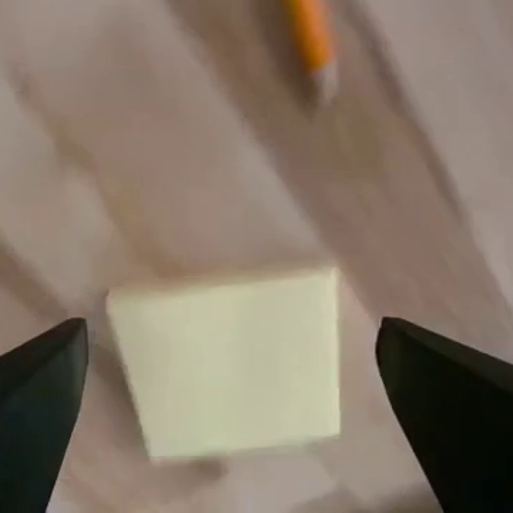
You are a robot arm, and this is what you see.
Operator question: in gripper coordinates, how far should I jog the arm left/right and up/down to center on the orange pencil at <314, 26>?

right by 0.9 inches; up by 2.8 inches

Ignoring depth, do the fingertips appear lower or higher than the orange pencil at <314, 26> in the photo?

lower

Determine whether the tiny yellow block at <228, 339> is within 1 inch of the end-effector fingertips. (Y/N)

N

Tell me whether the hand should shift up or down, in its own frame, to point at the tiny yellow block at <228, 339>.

down

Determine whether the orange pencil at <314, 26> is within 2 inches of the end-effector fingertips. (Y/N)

N

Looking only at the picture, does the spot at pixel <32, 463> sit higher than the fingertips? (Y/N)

N

